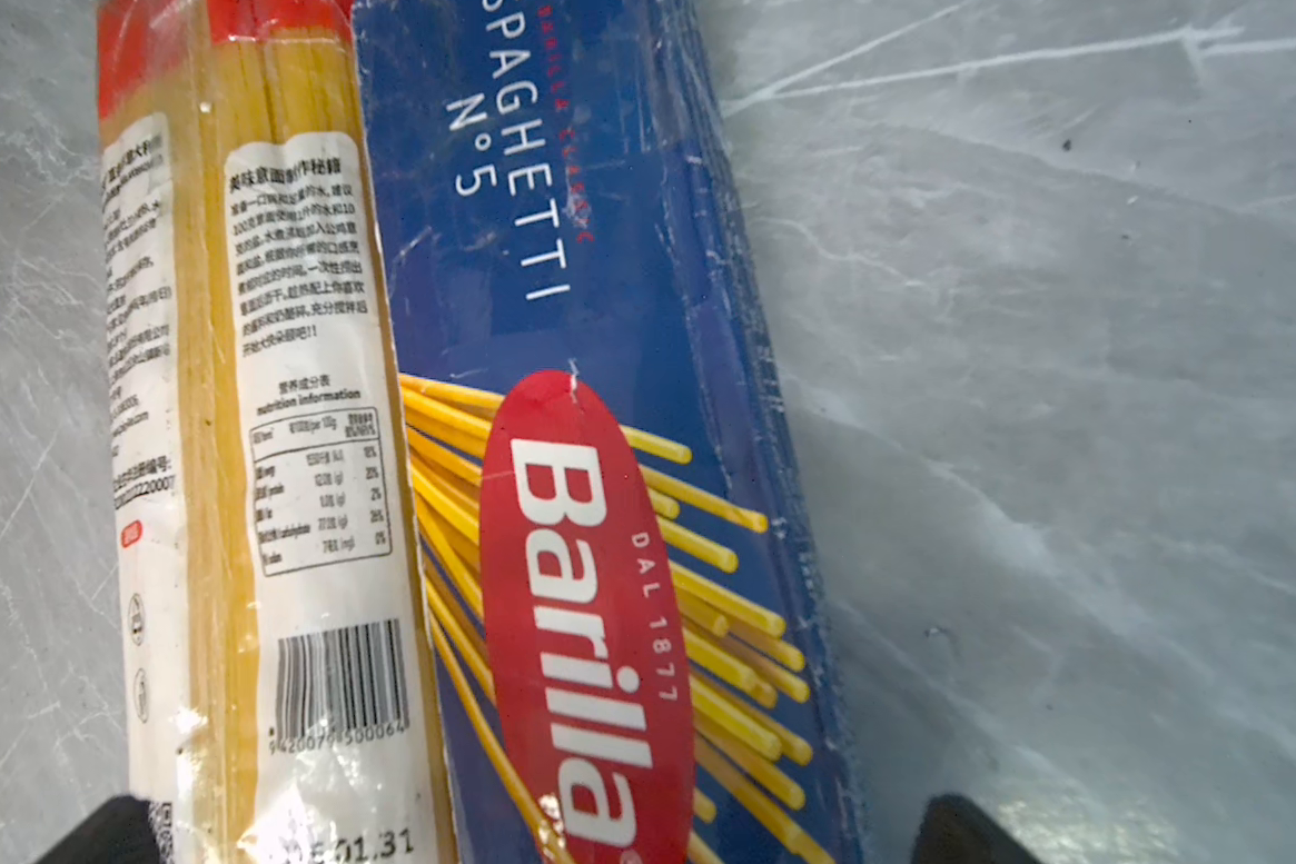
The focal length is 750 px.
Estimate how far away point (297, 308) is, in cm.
16.3
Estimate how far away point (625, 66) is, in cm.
14.7
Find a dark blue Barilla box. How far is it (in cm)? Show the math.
Location: (589, 513)
Edge pixels: (425, 555), (798, 485)
Size in the image = sqrt((798 - 425)^2 + (555 - 485)^2) = 380 px
Real size: about 6.7 cm
Distance from the camera = focal length * real size / size in the image = 750 * 6.7 / 380 = 13.2 cm
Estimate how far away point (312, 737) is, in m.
0.145
